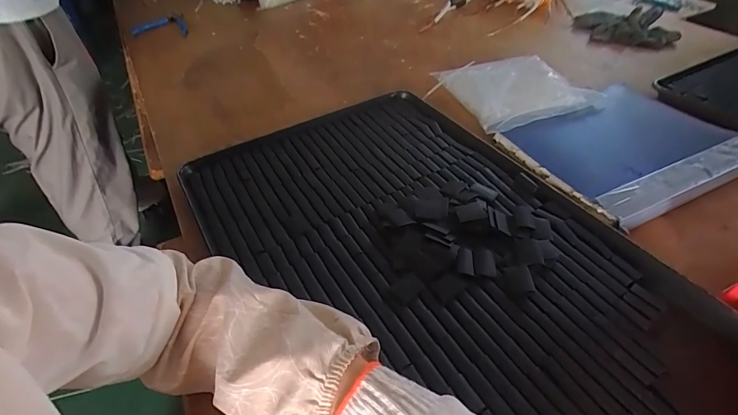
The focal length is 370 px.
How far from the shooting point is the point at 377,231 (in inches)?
16.98

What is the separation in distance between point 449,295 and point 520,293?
71mm

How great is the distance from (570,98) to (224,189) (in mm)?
550

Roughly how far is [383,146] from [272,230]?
21.0 cm

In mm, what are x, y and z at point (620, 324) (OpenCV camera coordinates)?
(239, 111, 356)

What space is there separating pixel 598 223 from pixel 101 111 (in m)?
1.01

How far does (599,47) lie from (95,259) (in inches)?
39.46

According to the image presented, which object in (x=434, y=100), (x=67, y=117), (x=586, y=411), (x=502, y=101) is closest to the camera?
(x=586, y=411)

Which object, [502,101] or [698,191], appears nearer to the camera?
[698,191]

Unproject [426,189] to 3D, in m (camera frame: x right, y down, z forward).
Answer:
(0.074, -0.023, 0.481)

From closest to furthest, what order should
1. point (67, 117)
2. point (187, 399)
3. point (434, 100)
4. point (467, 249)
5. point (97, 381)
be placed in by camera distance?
point (97, 381), point (187, 399), point (467, 249), point (434, 100), point (67, 117)

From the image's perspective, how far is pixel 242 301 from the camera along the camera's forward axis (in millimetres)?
290

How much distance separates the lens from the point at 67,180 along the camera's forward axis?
876 millimetres

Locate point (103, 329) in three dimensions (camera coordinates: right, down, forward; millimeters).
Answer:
(-171, 78, 241)

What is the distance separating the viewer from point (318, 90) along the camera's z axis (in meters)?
0.74

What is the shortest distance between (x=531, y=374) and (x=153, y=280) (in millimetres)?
320

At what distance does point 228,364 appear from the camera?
26.5 cm

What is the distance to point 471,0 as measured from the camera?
1005 mm

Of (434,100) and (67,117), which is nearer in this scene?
(434,100)

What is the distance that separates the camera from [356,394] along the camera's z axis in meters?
0.24

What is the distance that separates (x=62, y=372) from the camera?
230 millimetres

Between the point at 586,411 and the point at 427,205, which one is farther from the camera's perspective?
the point at 427,205

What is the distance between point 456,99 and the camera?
0.65m
